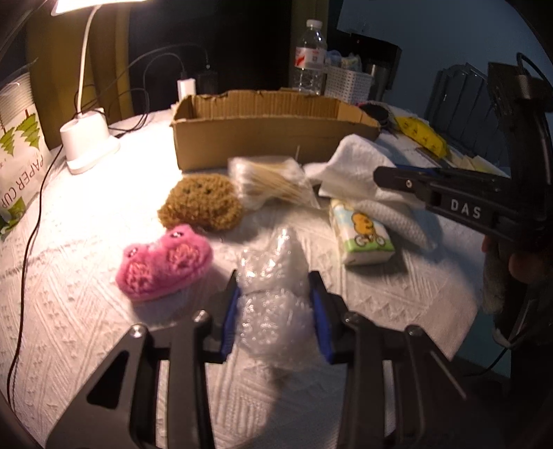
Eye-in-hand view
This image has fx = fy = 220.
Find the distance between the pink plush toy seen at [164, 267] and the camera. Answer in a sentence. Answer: The distance between the camera and the pink plush toy seen at [164, 267] comes out to 4.7 in.
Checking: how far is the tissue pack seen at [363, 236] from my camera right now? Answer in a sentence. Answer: In camera coordinates, the tissue pack seen at [363, 236] has a depth of 6.4 in.
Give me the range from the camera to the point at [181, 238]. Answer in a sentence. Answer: From the look of it, the point at [181, 238] is 5.4 in from the camera.
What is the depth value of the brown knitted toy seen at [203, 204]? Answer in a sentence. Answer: Along the camera's viewing axis, the brown knitted toy seen at [203, 204] is 6.6 in out.
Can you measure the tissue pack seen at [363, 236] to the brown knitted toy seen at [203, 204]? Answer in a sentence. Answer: The tissue pack seen at [363, 236] and the brown knitted toy seen at [203, 204] sit about 5.3 in from each other.
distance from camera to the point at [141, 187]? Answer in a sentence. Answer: The distance between the lens and the point at [141, 187] is 8.4 in.
